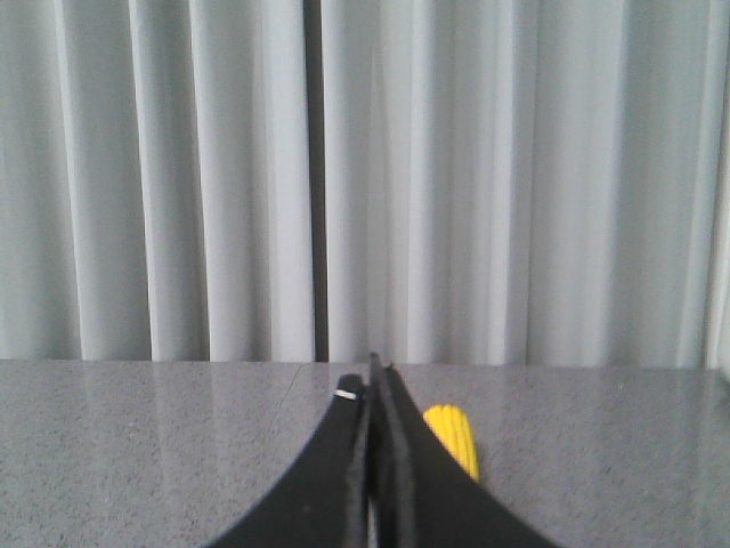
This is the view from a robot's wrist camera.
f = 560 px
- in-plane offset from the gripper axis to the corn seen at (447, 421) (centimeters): 7.4 to the right, then 24.9 down
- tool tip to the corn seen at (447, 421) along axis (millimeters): 335
